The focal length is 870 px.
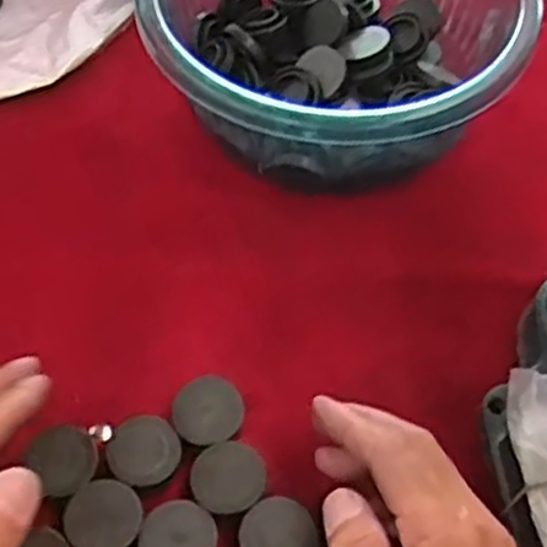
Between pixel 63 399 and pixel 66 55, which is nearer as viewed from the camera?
pixel 63 399

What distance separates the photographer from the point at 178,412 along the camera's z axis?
0.41 m

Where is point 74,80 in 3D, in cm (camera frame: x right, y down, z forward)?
(-12.0, -11.6, 52.6)

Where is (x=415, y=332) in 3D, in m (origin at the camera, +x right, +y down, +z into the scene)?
(0.073, 0.031, 0.453)

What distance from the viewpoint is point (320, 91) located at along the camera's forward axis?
51.9 centimetres

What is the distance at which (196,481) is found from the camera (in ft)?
1.27

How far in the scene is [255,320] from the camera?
0.45 metres

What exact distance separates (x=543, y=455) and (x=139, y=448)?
0.18 m

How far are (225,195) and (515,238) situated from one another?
0.527ft

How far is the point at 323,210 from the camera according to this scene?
484 millimetres

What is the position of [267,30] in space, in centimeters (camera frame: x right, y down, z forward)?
(-0.3, -15.0, 53.8)

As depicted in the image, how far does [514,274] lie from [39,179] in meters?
0.26

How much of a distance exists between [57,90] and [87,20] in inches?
1.85

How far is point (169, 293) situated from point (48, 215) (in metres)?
0.08

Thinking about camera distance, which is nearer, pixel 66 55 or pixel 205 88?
pixel 205 88

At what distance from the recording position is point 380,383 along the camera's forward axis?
1.452 feet

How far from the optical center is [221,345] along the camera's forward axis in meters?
0.44

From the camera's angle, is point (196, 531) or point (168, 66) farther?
point (168, 66)

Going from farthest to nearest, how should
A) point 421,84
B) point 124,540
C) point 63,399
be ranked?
point 421,84 > point 63,399 > point 124,540

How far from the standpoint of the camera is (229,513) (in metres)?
0.38

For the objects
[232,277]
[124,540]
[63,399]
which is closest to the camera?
[124,540]

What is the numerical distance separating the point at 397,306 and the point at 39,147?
0.725 ft

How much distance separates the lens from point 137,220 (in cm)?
47.6
